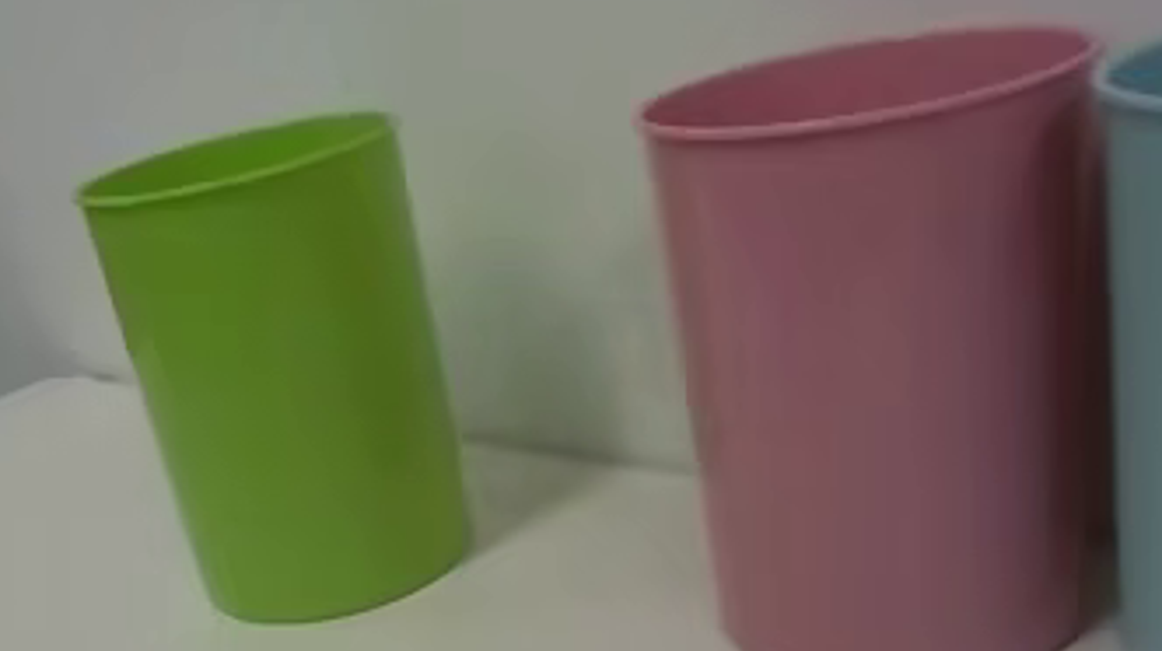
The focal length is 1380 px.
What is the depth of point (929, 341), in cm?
47.0
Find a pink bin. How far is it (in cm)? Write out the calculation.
Position in the image: (880, 313)
Edge pixels: (690, 393), (1086, 342)
Size in pixels = sqrt((1086 - 690)^2 + (393 - 342)^2) = 399 px
Physical size: about 14.2 cm
Depth = focal length * physical size / size in pixels = 1380 * 14.2 / 399 = 49.1 cm
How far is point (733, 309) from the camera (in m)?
0.497
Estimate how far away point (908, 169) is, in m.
0.442
